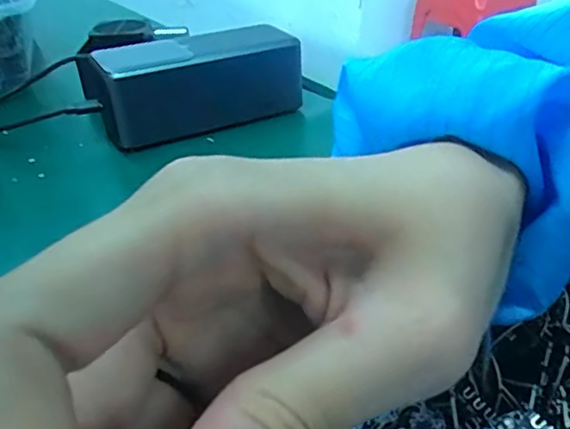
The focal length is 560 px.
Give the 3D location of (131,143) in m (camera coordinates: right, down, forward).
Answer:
(-0.094, -0.043, 0.345)

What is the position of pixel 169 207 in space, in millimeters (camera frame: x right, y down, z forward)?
(-18, -1, 89)

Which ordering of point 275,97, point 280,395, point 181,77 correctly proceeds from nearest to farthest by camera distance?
point 280,395 → point 181,77 → point 275,97

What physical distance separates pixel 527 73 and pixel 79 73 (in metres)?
0.367

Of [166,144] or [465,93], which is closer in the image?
[465,93]

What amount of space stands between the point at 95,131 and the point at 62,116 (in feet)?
0.069

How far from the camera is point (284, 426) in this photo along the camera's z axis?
0.087 m

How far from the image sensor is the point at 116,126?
13.49 inches

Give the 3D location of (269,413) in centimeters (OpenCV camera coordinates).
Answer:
(-0.3, 3.2, 8.8)

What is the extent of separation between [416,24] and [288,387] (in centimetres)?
218.8

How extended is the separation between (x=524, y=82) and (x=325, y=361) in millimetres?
86

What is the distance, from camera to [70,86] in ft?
1.415

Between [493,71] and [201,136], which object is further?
[201,136]

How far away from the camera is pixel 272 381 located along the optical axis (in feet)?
0.304

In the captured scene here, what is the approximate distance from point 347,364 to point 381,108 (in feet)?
0.275

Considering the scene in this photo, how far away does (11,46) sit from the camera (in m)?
0.444

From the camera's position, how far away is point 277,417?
8.8 centimetres

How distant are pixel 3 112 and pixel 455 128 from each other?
38.3cm

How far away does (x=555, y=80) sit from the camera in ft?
0.427

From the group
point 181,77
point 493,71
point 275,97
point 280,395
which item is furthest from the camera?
point 275,97

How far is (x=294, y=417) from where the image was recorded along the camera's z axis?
88 mm

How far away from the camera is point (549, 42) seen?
23.8 cm
